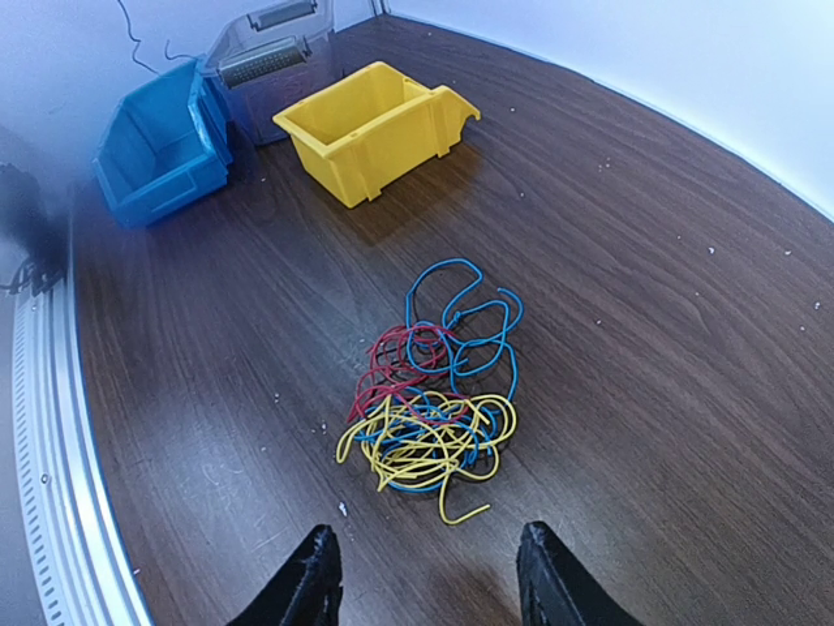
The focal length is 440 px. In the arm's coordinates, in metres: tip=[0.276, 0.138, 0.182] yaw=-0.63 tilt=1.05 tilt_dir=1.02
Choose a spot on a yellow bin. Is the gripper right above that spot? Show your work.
Yellow bin: pixel (362, 131)
Going straight down, the gripper lands at: (471, 571)
Error right in the picture ≈ -0.065 m
Error up in the picture ≈ 0.330 m
Picture right, in the arm's axes = (cos(yaw), sin(yaw)) = (cos(-0.63), sin(-0.63)) = (0.808, -0.589)
Picture up, in the arm's axes = (-sin(yaw), cos(yaw)) = (0.589, 0.808)
Move = error right · picture right + error up · picture up = -0.065 · (0.808, -0.589) + 0.330 · (0.589, 0.808) = (0.142, 0.305) m
New position = tip + move = (0.276, 0.138) + (0.142, 0.305) = (0.418, 0.443) m
Distance to move = √(0.142² + 0.305²) = 0.336 m
Lined up (within 0.02 m)? 0.336 ≥ 0.02, so no
